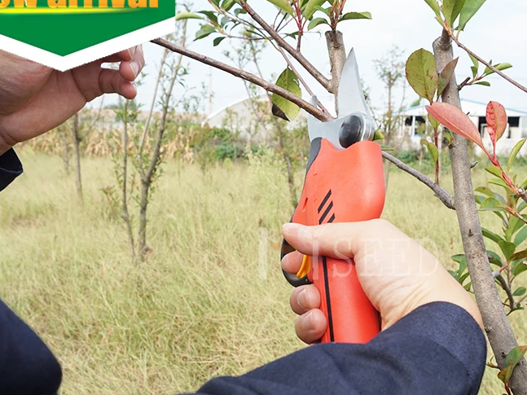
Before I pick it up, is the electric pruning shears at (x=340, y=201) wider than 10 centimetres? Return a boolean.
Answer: false
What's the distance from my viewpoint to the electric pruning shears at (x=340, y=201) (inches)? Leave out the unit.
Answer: 25.3
